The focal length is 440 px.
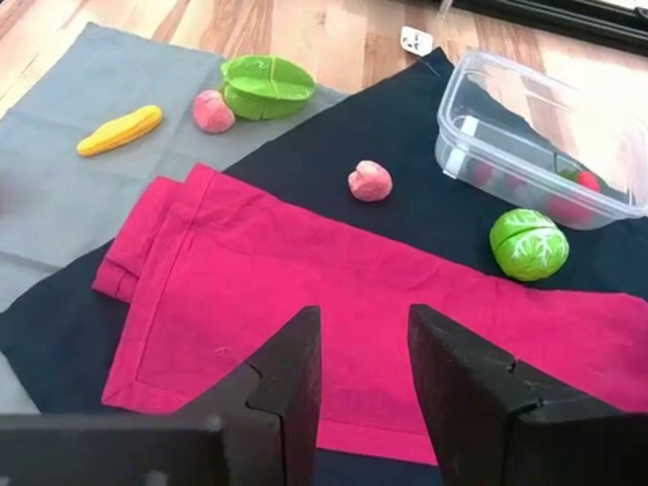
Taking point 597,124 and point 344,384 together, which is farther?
point 597,124

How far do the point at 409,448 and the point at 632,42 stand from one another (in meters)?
0.585

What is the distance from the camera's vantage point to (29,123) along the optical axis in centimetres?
30.4

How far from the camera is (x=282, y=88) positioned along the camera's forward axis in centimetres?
33.1

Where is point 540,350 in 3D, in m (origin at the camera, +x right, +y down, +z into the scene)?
(0.134, 0.067, 0.270)

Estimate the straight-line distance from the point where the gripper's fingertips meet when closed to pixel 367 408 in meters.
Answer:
0.149

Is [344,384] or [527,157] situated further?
[527,157]

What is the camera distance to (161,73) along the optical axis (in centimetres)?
35.7

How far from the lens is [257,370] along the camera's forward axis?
71 mm

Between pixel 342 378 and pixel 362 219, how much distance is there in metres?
0.117

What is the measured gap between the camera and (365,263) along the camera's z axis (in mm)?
290

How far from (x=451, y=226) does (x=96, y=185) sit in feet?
0.816

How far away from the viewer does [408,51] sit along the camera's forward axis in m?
0.446

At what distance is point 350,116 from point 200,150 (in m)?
0.128

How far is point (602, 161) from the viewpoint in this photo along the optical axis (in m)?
0.414

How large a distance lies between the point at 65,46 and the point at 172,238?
0.217 meters

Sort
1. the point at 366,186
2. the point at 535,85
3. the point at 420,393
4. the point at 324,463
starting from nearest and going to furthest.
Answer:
the point at 420,393, the point at 324,463, the point at 366,186, the point at 535,85

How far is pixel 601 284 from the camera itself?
12.78 inches

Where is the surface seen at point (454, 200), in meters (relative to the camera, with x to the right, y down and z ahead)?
(0.102, -0.033, 0.343)

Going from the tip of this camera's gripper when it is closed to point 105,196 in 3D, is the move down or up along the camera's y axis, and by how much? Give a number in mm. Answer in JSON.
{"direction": "up", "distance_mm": 49}

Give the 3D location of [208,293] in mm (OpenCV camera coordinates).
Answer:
(-66, 29, 252)

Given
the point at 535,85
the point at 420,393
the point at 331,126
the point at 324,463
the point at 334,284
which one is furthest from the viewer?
the point at 535,85

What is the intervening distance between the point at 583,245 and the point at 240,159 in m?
0.273

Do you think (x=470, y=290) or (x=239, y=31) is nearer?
(x=470, y=290)

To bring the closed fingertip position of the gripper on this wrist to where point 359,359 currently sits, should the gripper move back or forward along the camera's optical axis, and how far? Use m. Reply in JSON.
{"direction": "forward", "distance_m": 0.144}

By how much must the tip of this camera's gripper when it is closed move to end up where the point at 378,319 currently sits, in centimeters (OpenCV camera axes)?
(2.3, 2.8, 16.1)

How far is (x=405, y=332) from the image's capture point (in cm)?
26.9
